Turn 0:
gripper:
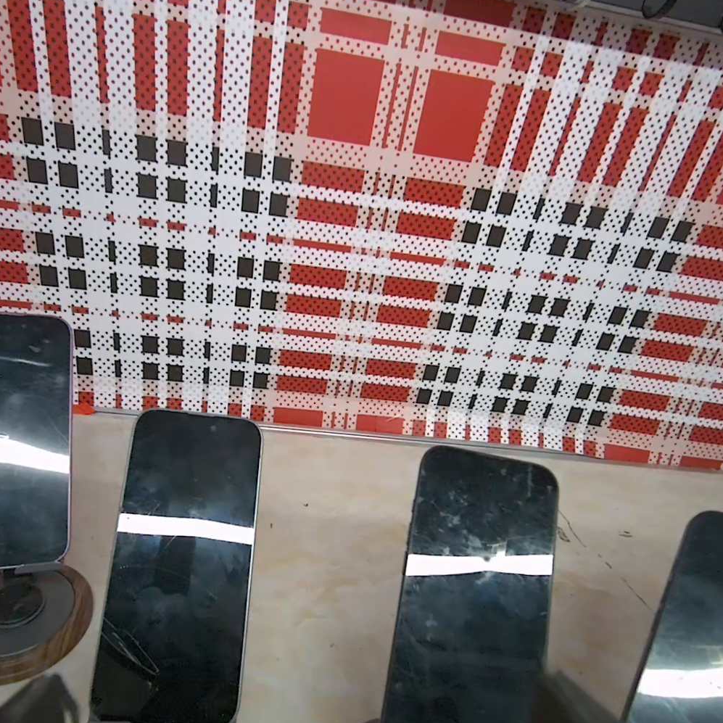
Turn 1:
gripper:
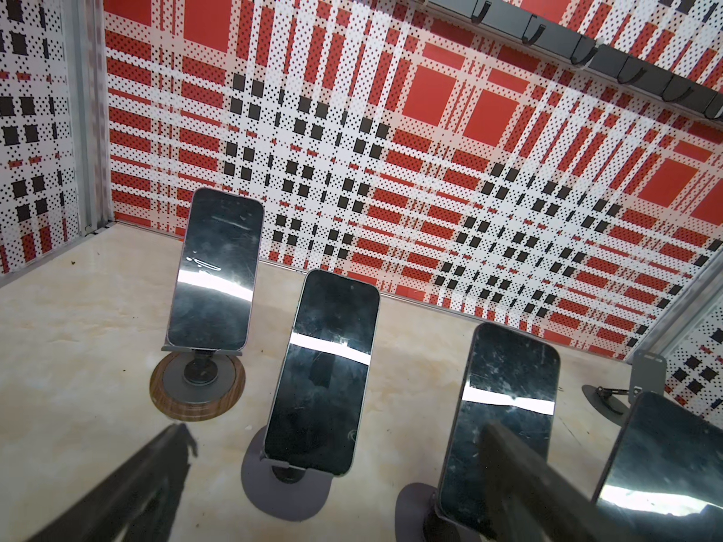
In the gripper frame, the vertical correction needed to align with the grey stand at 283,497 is 194 mm down.
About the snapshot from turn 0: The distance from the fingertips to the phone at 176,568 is 165 mm.
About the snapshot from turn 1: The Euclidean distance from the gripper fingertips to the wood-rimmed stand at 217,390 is 262 mm.
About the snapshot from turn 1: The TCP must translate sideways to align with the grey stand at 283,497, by 40 mm left.
